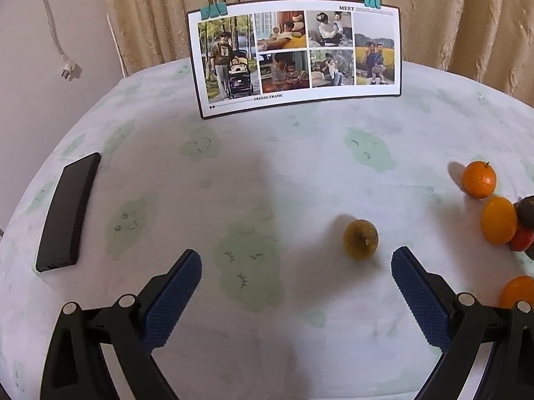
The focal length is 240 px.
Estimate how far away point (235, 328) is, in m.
0.127
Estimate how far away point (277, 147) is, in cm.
24.4
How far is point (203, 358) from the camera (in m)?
0.111
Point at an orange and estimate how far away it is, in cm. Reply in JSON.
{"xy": [479, 176], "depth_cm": 18.1}
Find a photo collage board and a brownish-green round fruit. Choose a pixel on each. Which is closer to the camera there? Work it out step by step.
Photo collage board: pixel (274, 52), depth ~ 26.5 cm
Brownish-green round fruit: pixel (359, 235), depth ~ 15.2 cm
Depths: 15.2 < 26.5
Closer: brownish-green round fruit
